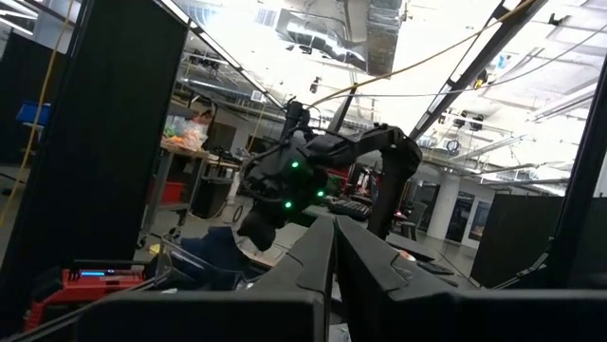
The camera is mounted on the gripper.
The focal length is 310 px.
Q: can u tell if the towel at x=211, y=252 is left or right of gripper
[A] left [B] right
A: [A]
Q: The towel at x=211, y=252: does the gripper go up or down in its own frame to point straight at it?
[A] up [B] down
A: [B]
